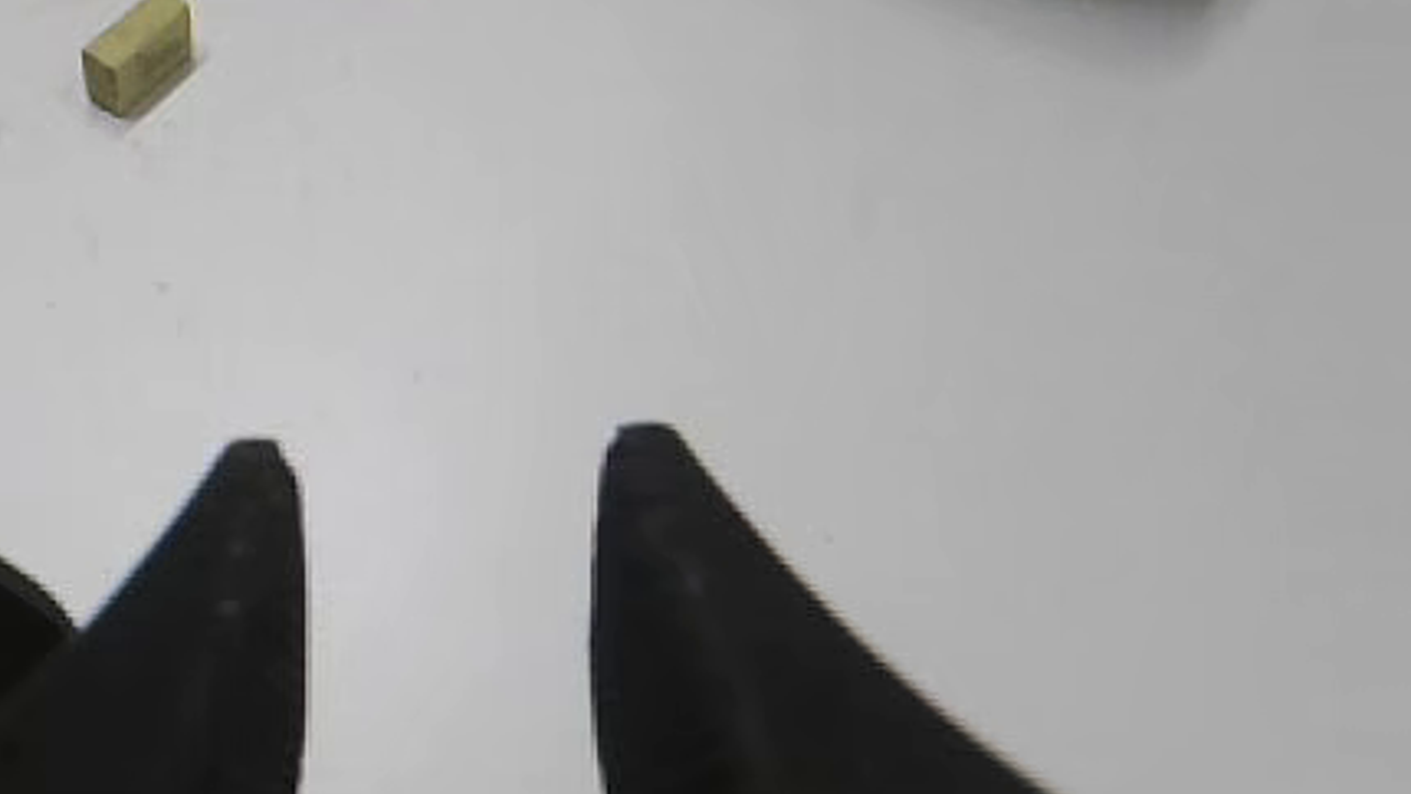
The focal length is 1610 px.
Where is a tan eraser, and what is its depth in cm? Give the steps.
Position in the image: (142, 57)
Edges: (94, 96), (189, 16)
Apparent size = sqrt((189 - 94)**2 + (96 - 16)**2) = 124 px
Physical size ~ 3.4 cm
Depth = focal length * physical size / apparent size = 1610 * 3.4 / 124 = 44.1 cm
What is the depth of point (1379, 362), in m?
0.422
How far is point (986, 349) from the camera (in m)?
0.415
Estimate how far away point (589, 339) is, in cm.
40.9
